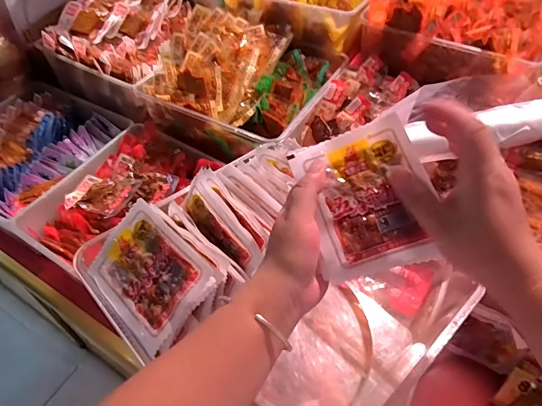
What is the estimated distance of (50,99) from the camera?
2.671 feet

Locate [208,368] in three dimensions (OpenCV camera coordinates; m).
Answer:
(-0.043, 0.113, 0.267)

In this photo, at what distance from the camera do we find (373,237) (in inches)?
12.16

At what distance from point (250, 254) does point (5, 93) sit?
0.713 m

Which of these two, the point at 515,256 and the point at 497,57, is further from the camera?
the point at 497,57

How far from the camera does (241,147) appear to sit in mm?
691

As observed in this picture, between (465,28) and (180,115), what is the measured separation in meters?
0.504

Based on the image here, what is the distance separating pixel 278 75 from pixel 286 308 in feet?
1.904

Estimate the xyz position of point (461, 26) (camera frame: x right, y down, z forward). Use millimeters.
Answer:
(319, -297, 689)

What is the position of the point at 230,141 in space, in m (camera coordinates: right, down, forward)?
(-0.070, -0.107, 0.684)

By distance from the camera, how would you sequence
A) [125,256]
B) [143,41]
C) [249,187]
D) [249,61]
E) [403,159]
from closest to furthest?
[403,159], [125,256], [249,187], [249,61], [143,41]

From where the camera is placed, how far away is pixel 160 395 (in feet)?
0.835

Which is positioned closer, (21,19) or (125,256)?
(125,256)

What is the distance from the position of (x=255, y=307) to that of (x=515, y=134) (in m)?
0.534

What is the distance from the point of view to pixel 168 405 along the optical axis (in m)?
0.253

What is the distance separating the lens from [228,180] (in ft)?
1.475

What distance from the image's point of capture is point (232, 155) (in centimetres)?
69.7

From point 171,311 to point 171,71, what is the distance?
468mm

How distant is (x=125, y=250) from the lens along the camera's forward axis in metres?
0.371

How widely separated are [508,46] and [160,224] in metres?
0.614

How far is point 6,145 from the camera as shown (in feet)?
2.416

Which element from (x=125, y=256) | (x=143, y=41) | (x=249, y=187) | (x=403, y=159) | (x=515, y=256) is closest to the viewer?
(x=515, y=256)

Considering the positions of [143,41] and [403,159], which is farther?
[143,41]
